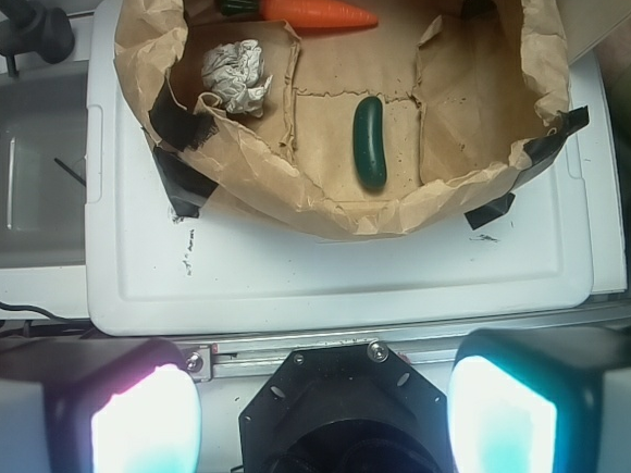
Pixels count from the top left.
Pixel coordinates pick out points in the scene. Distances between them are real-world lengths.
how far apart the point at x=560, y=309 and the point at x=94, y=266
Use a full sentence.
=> From the point at x=560, y=309 to the point at x=94, y=266 it is 383mm.
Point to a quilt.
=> This image doesn't seem to have a quilt in it.
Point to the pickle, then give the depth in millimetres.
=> x=368, y=141, 270mm
